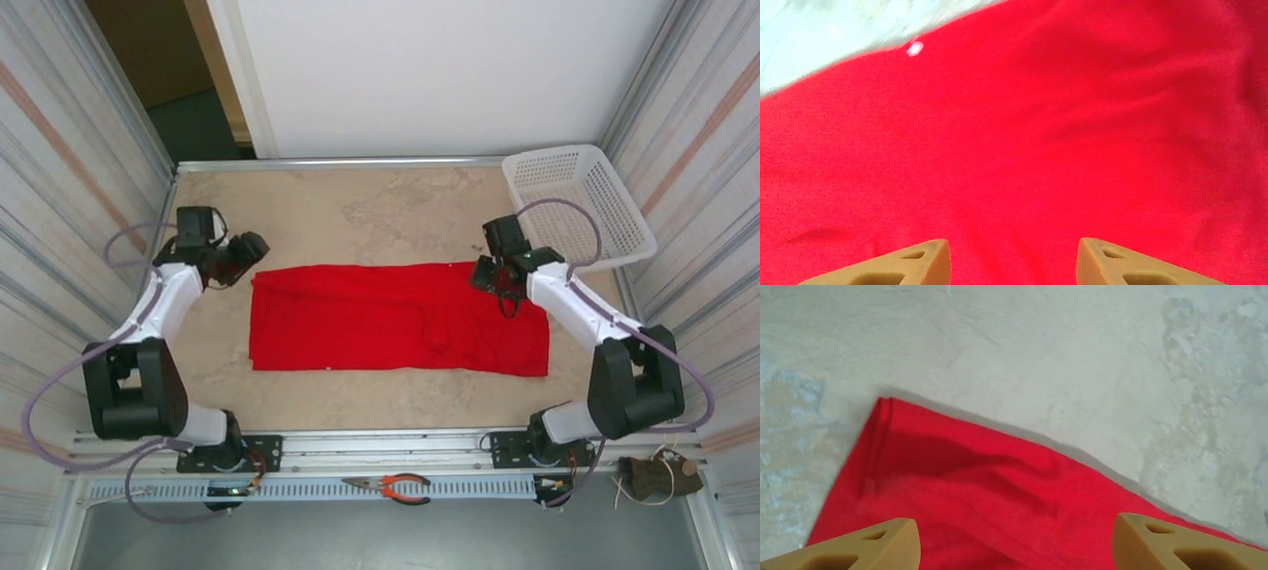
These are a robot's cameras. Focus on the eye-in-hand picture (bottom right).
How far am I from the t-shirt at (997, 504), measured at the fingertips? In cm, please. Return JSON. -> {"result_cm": 13.3}
